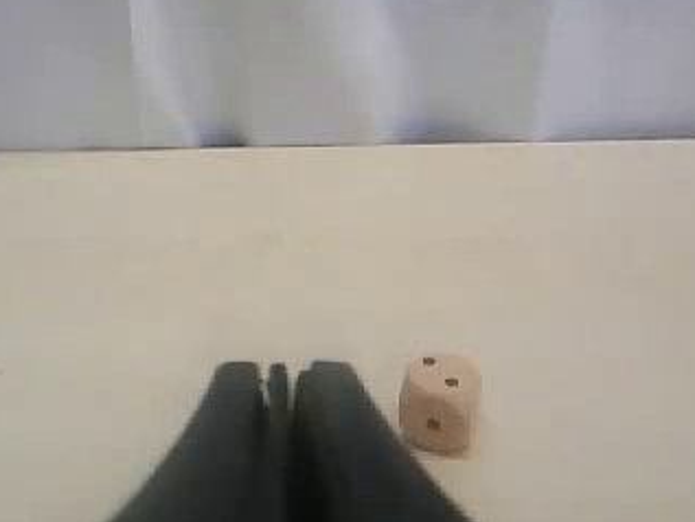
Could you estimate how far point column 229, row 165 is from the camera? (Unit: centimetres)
Approximately 67.0 centimetres

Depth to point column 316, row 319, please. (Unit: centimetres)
Approximately 52.4 centimetres

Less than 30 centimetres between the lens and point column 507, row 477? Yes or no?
No

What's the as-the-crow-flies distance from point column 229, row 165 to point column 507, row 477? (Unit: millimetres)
Approximately 310 millimetres

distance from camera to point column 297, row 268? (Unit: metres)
Approximately 0.563 metres

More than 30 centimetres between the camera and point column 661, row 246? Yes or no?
Yes

